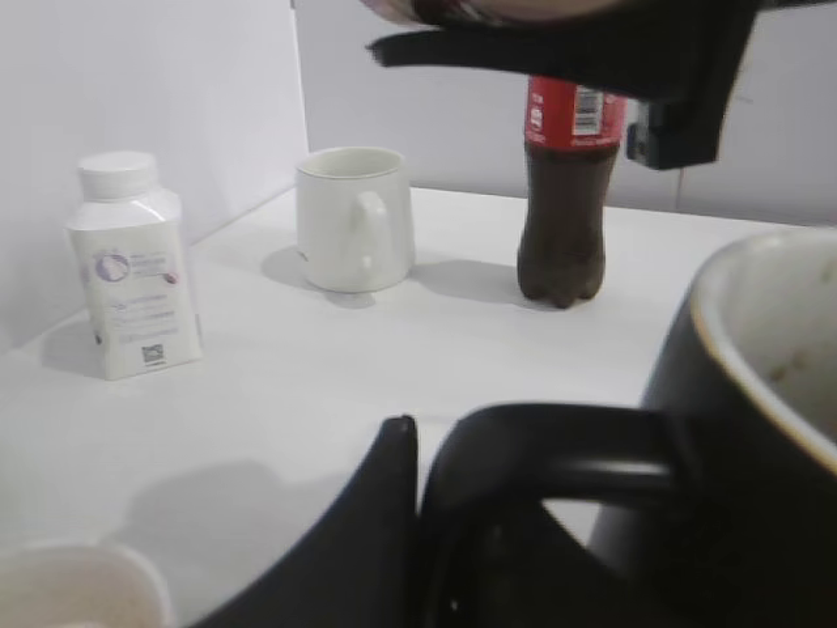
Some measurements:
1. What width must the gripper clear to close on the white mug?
0.086 metres
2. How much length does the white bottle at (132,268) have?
0.129 metres
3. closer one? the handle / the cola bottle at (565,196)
the handle
